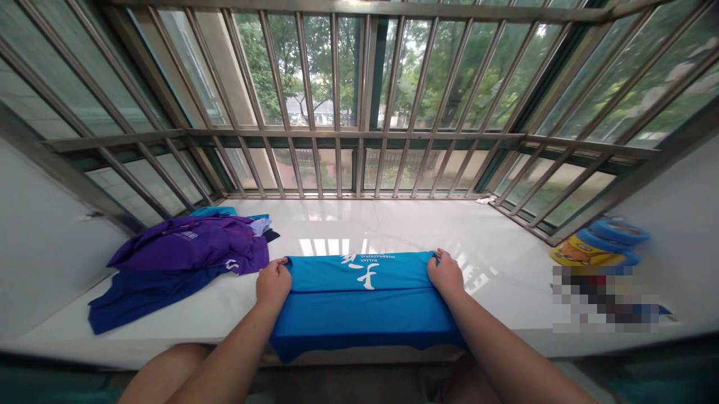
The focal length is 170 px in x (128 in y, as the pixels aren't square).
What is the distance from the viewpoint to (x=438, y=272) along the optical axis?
18.89 inches

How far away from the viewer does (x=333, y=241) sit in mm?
1255

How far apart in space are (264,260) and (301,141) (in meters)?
0.65

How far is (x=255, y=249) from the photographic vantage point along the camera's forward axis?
590mm

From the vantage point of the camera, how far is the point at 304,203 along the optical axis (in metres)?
0.98

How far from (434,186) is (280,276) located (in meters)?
0.87

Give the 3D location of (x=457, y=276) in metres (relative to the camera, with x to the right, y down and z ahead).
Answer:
(0.275, 0.280, 0.463)

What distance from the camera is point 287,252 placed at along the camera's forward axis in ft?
4.29

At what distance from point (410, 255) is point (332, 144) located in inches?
26.97

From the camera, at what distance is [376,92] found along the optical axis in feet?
2.18

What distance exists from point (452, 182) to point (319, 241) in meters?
0.99

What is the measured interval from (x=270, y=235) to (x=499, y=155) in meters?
1.17

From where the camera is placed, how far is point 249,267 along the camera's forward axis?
54.1 cm

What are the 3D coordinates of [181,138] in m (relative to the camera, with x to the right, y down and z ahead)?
(-0.693, -0.309, 0.696)

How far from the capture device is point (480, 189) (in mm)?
1009

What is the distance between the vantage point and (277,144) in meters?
0.80

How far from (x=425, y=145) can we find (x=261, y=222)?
0.82 m

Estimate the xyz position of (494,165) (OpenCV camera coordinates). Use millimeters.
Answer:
(736, -215, 915)
